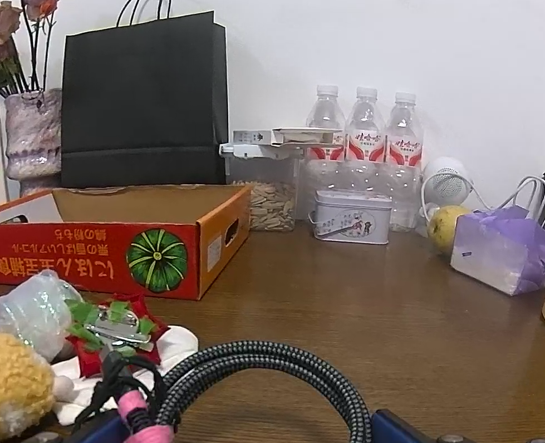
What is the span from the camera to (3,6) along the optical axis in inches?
18.25

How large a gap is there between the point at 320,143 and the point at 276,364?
0.437 metres

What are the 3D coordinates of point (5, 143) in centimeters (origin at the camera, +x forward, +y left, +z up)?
(59.5, 44.4, 15.9)

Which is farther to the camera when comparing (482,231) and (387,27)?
(387,27)

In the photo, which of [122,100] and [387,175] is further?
[387,175]

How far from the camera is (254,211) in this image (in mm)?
594

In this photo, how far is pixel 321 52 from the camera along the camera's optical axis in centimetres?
64.2

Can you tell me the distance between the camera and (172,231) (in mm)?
342

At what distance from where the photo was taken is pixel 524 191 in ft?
2.128

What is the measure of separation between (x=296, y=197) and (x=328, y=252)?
0.127 metres

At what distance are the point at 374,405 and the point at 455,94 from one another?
1.910 ft

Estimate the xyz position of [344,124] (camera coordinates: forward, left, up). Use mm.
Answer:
(656, -116, 161)

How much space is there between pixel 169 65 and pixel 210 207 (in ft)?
0.715

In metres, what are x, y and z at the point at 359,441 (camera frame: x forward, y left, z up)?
(0.119, -0.030, -0.070)

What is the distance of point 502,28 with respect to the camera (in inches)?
23.33

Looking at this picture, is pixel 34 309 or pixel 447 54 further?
pixel 447 54

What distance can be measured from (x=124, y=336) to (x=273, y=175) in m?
0.403

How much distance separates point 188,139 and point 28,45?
40.4 cm

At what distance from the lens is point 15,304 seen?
0.736 ft

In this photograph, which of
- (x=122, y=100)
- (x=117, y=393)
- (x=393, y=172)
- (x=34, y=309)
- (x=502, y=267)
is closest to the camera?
(x=117, y=393)

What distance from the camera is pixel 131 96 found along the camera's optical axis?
571 millimetres

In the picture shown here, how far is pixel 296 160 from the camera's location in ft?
1.908

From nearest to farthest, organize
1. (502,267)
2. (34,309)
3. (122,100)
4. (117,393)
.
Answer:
(117,393), (34,309), (502,267), (122,100)
